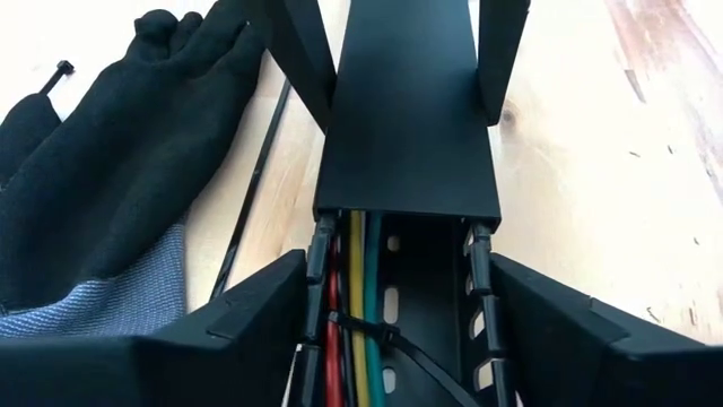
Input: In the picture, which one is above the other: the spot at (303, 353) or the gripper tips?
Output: the gripper tips
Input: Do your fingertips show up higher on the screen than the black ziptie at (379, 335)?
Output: yes
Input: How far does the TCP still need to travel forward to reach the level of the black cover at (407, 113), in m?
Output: approximately 0.023 metres
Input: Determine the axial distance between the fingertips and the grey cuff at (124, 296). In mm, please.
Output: approximately 15 millimetres
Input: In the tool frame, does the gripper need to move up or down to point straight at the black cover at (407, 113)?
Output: up
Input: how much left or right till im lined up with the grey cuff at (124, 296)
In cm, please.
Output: left: 9.6 centimetres
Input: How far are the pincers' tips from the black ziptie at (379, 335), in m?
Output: approximately 0.020 metres
